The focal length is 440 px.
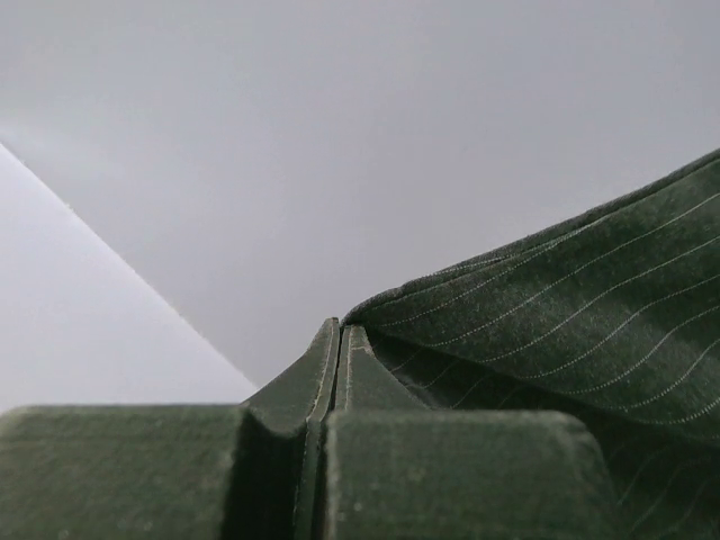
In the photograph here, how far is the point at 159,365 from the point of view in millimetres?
633

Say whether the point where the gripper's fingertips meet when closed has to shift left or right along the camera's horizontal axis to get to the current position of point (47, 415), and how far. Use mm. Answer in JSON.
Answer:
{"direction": "left", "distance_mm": 18}

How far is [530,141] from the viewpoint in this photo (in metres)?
0.51

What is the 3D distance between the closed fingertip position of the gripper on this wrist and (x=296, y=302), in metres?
0.53

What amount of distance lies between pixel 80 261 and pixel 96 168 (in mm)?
133

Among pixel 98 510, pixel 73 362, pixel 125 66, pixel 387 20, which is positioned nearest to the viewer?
pixel 98 510

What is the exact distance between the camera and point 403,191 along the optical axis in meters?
0.56

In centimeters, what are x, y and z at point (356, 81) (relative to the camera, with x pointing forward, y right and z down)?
(49.3, -0.8, -21.8)

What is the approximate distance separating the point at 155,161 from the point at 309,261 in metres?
0.24

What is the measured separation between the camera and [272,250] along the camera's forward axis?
621 mm

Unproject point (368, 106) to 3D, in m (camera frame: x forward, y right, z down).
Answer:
(0.507, 0.006, -0.195)

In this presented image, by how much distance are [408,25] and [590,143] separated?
244 millimetres

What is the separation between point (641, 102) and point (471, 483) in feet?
1.86

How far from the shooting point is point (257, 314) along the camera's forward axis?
2.255 ft

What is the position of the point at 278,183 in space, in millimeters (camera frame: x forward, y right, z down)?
(567, -109, -118)

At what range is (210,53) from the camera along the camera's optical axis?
0.49m

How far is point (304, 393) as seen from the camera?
8.7 centimetres

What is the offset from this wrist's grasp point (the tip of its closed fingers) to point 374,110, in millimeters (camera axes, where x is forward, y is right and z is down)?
(360, 19, -209)

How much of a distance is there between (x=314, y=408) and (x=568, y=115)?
0.52 meters

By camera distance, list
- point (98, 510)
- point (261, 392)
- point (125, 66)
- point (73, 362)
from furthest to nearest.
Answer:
point (73, 362) > point (125, 66) > point (261, 392) > point (98, 510)

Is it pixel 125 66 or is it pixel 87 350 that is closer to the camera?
pixel 125 66

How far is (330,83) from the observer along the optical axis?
49.8 cm

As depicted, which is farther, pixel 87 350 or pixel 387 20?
pixel 87 350

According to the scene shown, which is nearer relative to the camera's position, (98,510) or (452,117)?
(98,510)

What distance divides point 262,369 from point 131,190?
34.9cm

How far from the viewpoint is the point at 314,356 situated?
11.0 centimetres

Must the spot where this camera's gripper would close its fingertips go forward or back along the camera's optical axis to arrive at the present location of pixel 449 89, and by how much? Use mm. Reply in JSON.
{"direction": "forward", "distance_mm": 341}
